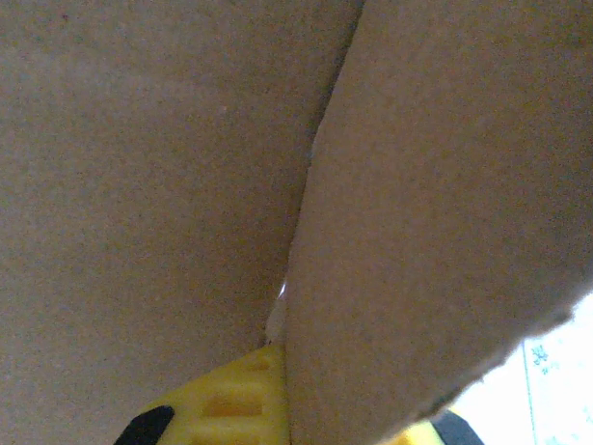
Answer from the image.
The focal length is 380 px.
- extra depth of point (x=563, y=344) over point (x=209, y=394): 0.421m
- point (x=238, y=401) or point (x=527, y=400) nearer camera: point (x=238, y=401)
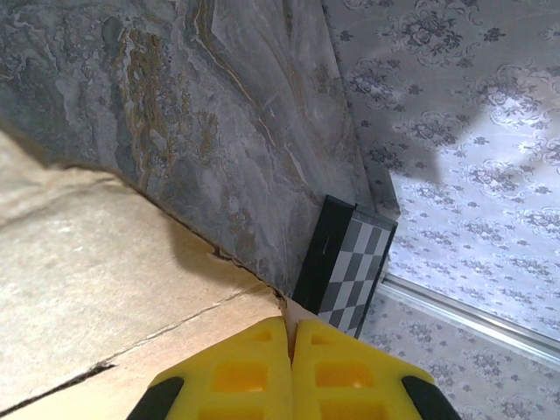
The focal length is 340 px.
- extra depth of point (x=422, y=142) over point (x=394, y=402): 0.343m
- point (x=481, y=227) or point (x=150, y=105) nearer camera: point (x=150, y=105)
